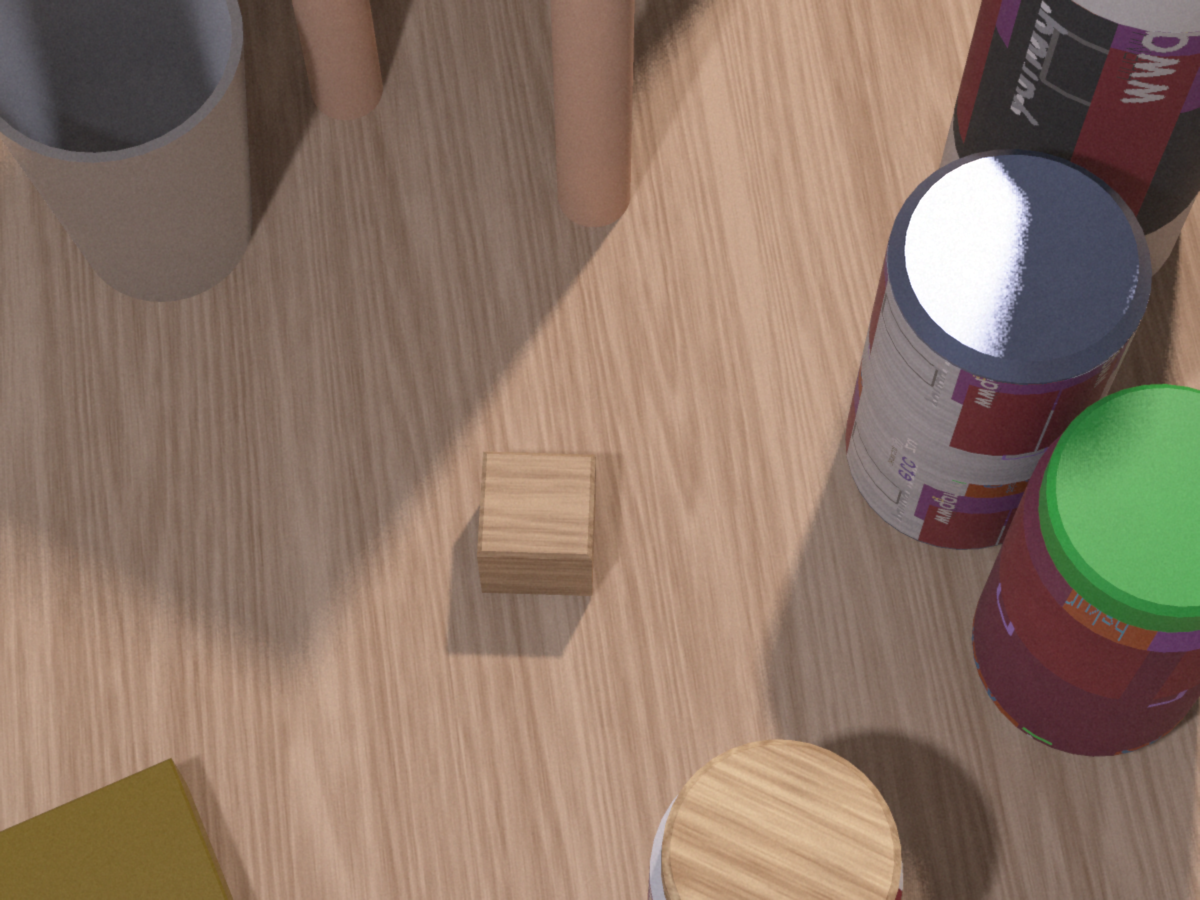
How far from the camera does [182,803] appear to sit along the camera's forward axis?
63.7 cm

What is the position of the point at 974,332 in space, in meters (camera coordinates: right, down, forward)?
(0.092, -0.029, 0.588)

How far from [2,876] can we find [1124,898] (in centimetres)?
30.1

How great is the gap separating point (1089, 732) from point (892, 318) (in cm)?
13.0

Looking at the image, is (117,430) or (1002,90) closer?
(1002,90)

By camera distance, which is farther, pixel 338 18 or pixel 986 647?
pixel 338 18

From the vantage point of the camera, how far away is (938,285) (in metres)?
0.593

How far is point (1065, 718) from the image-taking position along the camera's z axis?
64.2 centimetres

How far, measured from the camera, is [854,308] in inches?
28.62

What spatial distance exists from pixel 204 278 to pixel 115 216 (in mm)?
60

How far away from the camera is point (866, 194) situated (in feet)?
2.436

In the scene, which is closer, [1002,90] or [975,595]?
[1002,90]

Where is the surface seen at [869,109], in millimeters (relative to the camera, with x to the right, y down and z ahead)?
(85, -107, 755)

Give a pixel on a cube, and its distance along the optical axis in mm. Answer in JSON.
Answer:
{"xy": [537, 523], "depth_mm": 665}

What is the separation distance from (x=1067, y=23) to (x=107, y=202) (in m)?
0.260

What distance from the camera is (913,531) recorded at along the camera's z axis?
2.257ft

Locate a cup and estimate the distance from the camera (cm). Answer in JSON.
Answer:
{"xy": [125, 97], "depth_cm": 71.8}

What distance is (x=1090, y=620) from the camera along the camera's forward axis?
58.3cm

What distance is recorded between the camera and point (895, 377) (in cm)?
62.2
